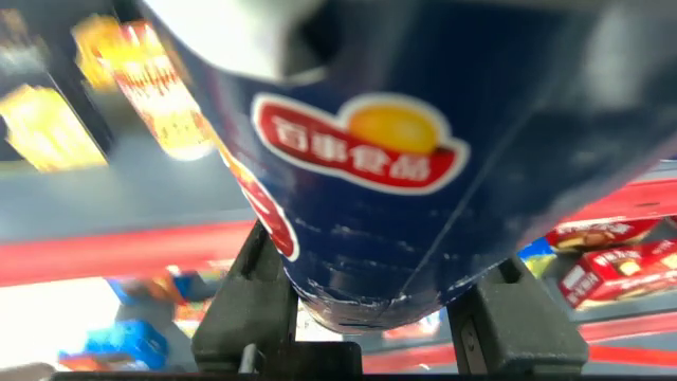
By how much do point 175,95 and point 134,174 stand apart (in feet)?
0.32

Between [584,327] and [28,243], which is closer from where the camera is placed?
[28,243]

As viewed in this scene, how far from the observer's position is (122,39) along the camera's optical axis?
1.038ft

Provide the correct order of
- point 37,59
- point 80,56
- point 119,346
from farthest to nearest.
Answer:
1. point 119,346
2. point 80,56
3. point 37,59

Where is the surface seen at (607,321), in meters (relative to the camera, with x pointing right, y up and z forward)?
(0.520, -0.243, 0.659)

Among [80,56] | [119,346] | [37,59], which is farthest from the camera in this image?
[119,346]

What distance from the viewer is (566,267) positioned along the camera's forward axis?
0.69 m

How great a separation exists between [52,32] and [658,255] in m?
0.97

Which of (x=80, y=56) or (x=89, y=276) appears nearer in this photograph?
(x=89, y=276)

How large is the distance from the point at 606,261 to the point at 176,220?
0.70 metres

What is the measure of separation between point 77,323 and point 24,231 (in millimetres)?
400

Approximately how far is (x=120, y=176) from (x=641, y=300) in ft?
2.98

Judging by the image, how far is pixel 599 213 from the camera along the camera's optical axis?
341mm

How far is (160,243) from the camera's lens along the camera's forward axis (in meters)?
0.31

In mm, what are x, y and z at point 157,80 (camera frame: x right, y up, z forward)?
(-155, 98, 297)

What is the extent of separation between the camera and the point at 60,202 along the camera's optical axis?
329 millimetres

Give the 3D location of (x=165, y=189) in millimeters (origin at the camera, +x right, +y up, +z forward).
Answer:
(-167, 5, 337)

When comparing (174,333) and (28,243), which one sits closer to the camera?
(28,243)

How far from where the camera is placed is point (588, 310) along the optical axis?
66.5cm

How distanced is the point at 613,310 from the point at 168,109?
833mm

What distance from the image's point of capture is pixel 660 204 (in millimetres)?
344

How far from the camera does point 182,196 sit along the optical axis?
0.33 meters

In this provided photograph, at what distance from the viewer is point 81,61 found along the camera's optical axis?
1.421 feet
